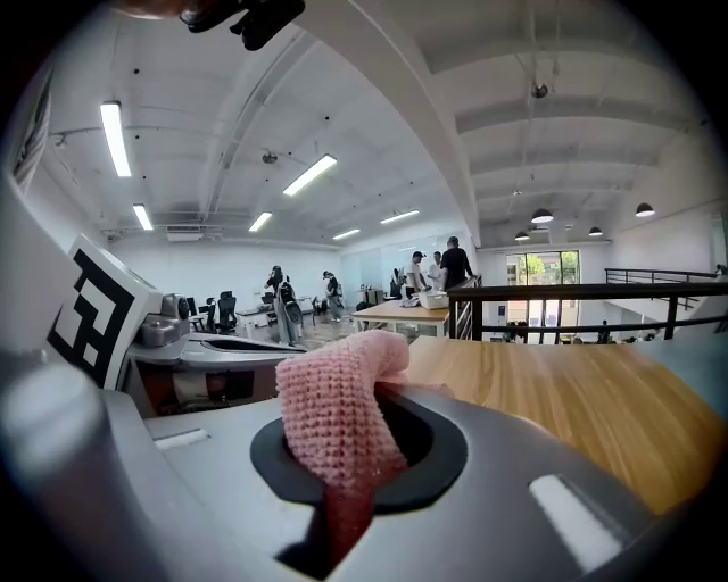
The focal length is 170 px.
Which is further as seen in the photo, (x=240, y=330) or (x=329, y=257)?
(x=329, y=257)

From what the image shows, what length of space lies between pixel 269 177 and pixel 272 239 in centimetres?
232.4

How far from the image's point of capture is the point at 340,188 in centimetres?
421.9

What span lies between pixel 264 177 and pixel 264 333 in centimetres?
389.1

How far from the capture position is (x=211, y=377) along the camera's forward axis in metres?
0.074

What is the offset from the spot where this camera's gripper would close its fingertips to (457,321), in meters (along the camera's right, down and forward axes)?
(0.668, 0.130, 1.001)

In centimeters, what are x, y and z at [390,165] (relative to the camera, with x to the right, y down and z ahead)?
(64.3, -304.0, 344.0)

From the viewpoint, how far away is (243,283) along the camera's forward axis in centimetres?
465.4

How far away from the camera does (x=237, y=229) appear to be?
4.392m

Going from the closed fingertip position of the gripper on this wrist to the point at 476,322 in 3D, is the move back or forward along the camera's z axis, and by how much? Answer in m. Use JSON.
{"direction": "forward", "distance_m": 0.815}

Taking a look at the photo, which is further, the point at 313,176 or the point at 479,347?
the point at 313,176

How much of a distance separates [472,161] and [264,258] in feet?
21.257

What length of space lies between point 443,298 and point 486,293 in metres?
0.780

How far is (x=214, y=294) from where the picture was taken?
3996 mm

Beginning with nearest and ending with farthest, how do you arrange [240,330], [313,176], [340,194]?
1. [313,176]
2. [240,330]
3. [340,194]

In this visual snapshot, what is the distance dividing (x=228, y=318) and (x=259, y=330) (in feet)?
4.403

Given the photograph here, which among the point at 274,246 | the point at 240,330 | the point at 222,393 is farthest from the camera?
the point at 274,246

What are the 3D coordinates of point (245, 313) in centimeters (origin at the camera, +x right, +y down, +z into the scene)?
(-242.2, 37.3, 311.4)

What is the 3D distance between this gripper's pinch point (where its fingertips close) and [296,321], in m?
3.470

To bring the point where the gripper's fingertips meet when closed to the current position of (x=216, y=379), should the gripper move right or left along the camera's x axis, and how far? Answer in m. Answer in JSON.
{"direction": "left", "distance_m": 0.078}

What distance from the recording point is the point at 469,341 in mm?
807

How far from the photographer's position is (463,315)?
135.3cm

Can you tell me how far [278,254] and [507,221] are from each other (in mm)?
8346

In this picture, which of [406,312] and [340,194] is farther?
[340,194]

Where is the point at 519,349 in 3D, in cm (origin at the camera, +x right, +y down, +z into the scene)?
(71.0, 24.9, 60.3)

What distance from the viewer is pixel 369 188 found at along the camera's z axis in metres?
4.377

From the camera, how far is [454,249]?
95.64 inches
